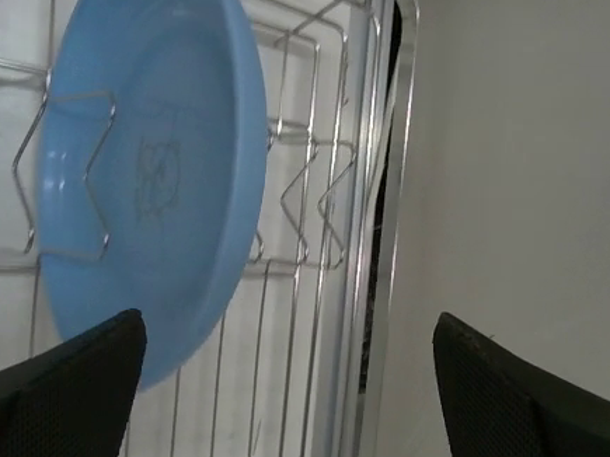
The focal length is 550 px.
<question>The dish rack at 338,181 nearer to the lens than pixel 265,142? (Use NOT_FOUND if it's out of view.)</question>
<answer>nope</answer>
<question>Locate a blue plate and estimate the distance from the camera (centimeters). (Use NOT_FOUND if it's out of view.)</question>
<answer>142,156, 26.0 cm</answer>
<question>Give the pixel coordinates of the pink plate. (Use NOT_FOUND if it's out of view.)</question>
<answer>NOT_FOUND</answer>
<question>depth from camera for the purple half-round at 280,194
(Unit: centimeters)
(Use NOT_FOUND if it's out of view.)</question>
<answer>NOT_FOUND</answer>
